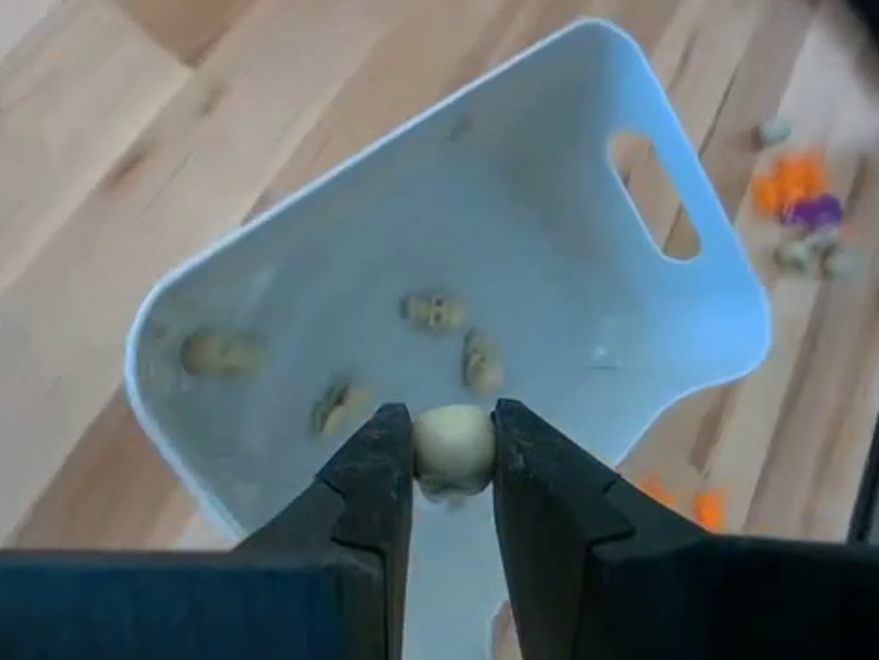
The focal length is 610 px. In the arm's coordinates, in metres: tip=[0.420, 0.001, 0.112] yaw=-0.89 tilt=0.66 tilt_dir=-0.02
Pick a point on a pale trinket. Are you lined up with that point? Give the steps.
Pale trinket: pixel (451, 445)
Where the gripper would land if it went straight down: (274, 425)
Offset right in the picture ≈ -0.008 m (measured parallel to the ground, though from here the point appears right of the landing spot)
Offset up in the picture ≈ -0.002 m
Picture right, in the arm's axes = (cos(yaw), sin(yaw)) = (cos(-0.89), sin(-0.89)) = (0.629, -0.777)
Picture up, in the arm's axes = (-sin(yaw), cos(yaw)) = (0.777, 0.629)
Move = offset right × picture right + offset up × picture up = -0.008 × (0.629, -0.777) + (-0.002) × (0.777, 0.629) = (-0.007, 0.005) m
Goal = tip + move = (0.420, 0.001) + (-0.007, 0.005) = (0.413, 0.006) m
Length of the move = √((-0.007)² + 0.005²) = 0.009 m
Lined up (within 0.02 m)? 0.009 < 0.02, so yes
